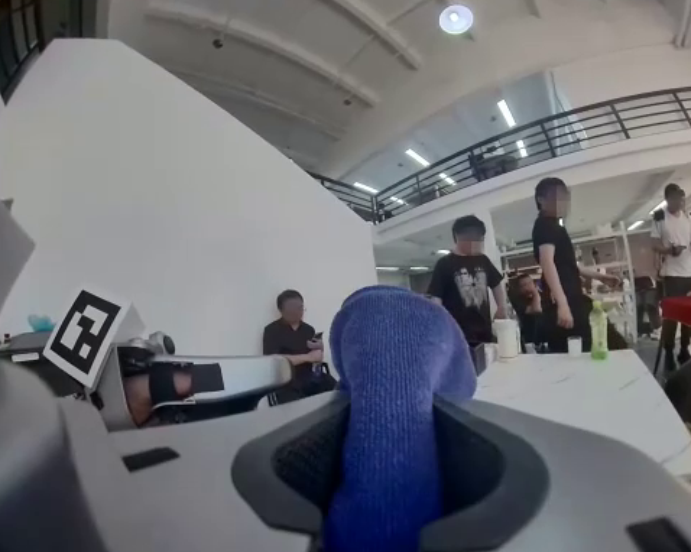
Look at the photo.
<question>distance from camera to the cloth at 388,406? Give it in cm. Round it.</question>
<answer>10 centimeters</answer>
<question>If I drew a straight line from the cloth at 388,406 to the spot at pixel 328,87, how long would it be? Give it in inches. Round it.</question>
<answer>262 inches</answer>
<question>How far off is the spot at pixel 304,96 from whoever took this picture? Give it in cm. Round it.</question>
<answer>490 centimeters</answer>
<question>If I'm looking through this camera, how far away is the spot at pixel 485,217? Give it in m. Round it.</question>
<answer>3.08 meters</answer>
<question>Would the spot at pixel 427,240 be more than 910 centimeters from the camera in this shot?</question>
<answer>no</answer>
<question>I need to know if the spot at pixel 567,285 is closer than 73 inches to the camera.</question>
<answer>yes</answer>
